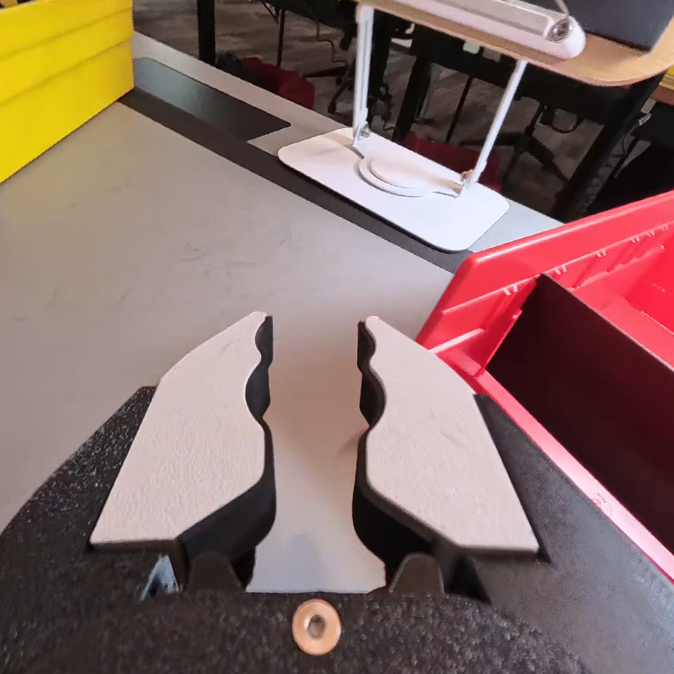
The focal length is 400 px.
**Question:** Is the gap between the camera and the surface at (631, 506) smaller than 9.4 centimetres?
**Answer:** no

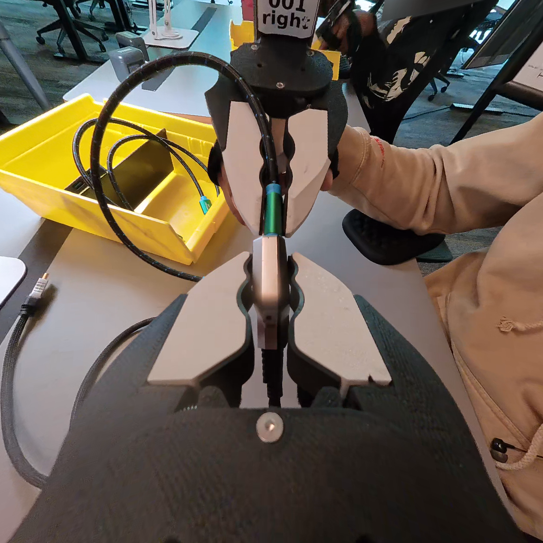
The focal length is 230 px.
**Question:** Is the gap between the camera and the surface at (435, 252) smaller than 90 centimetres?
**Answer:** yes

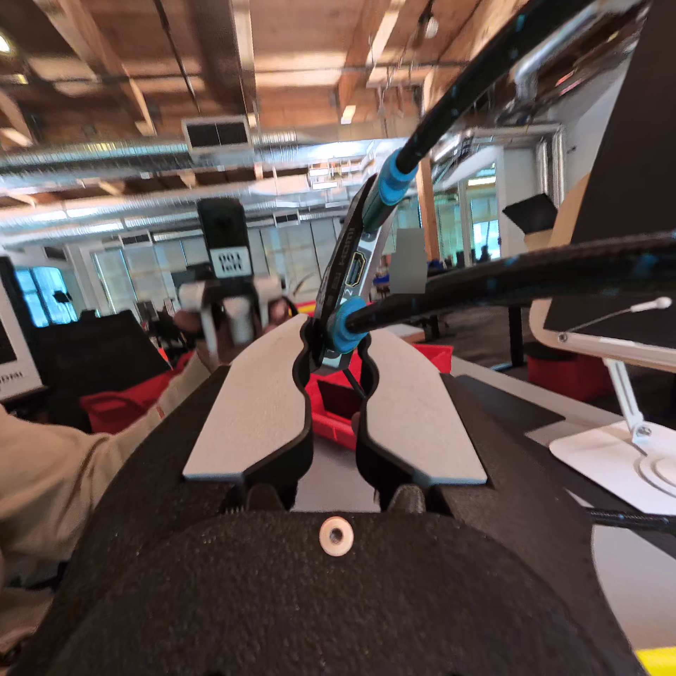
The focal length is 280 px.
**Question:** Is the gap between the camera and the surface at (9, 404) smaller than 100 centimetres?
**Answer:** yes

